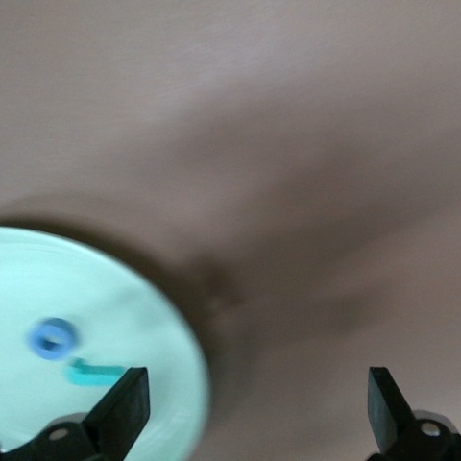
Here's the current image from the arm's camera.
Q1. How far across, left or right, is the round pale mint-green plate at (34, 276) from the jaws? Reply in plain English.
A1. Laterally, the round pale mint-green plate at (34, 276) lies away from the gripper tips by 0.128m left.

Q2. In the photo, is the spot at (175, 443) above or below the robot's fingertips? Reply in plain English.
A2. The spot at (175, 443) appears below the robot's fingertips in the photo.

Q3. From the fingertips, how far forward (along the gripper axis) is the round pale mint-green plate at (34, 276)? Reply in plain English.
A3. The along-axis distance from the fingertips to the round pale mint-green plate at (34, 276) works out to 0.044m.

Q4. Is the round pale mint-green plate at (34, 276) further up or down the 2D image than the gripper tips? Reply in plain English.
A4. In the 2D image, the round pale mint-green plate at (34, 276) appears further up.

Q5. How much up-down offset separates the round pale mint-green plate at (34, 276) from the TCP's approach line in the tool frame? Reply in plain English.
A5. The up/down move of the end effector in its own frame that lines it up with the round pale mint-green plate at (34, 276) is 0.036m up.

